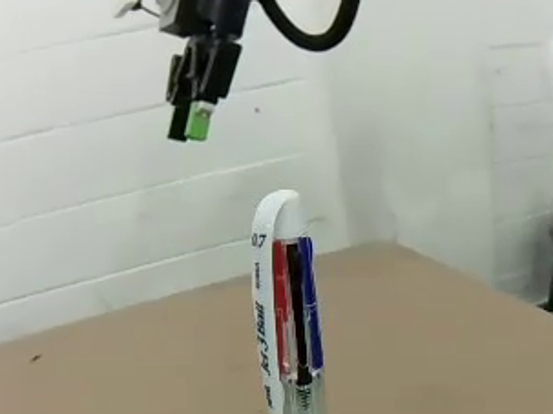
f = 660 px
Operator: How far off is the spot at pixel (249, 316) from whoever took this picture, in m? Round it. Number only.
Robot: 0.7
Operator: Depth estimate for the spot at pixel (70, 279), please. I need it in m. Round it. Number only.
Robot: 1.7
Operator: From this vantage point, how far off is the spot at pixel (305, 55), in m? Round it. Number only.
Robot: 1.8
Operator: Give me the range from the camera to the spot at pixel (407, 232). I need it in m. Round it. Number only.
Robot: 1.9
